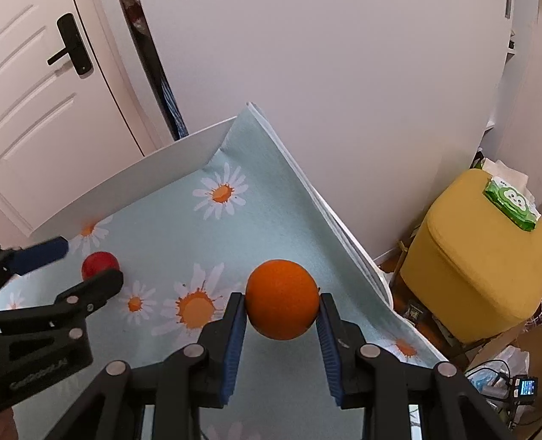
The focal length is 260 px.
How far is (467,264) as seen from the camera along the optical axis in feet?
1.50

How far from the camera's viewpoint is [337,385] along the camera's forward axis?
68 mm

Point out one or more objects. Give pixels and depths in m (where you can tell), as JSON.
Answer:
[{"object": "apple", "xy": [99, 265]}, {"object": "green tissue pack", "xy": [513, 203]}, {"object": "yellow stool", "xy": [479, 261], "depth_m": 0.449}]

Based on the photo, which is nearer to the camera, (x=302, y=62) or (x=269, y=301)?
(x=269, y=301)

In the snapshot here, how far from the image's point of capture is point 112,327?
155mm

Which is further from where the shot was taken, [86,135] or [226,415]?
[86,135]

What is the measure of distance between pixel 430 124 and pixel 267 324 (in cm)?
59.5

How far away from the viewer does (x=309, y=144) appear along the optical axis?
385 mm

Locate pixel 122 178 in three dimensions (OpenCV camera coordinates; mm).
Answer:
(-135, -39, 209)

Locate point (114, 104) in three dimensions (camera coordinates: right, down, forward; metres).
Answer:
(-0.618, -0.464, 0.829)

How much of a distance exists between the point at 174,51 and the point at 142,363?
27.5 centimetres

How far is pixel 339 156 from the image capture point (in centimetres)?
43.6

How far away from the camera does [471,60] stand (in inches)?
15.54

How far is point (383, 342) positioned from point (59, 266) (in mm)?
288

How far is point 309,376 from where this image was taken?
12.0 cm

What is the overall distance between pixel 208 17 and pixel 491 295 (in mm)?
687

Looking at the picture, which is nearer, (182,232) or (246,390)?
(246,390)

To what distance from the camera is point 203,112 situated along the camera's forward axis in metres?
0.28
